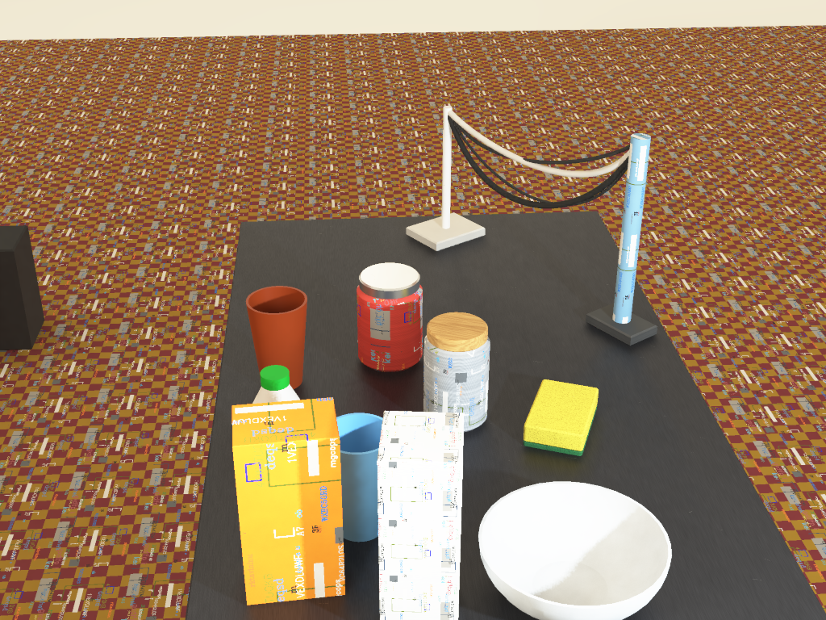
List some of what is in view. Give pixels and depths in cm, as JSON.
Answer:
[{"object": "sponge", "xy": [561, 417], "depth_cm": 124.9}]

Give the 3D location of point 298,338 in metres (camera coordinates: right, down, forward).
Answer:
(-0.137, 0.034, 1.320)

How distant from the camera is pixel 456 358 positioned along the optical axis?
1218 mm

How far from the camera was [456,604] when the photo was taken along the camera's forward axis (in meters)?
0.968

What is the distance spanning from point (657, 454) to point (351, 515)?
0.370 metres

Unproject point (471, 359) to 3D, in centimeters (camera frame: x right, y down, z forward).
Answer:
(6.5, 5.5, 122.2)

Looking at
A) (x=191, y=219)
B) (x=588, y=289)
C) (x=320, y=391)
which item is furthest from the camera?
(x=191, y=219)

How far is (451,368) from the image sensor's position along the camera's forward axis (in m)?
1.225

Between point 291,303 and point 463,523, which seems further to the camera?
point 291,303

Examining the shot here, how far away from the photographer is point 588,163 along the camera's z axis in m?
3.908

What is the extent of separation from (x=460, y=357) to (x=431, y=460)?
33.0 cm

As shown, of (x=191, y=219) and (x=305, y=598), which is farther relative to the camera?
(x=191, y=219)

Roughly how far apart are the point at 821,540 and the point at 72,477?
4.965 feet

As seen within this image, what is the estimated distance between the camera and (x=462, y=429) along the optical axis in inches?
36.90

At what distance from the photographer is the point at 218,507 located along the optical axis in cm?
115.3

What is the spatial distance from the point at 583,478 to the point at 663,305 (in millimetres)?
1854

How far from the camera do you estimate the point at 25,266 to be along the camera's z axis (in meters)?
2.726

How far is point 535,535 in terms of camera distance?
1089 mm
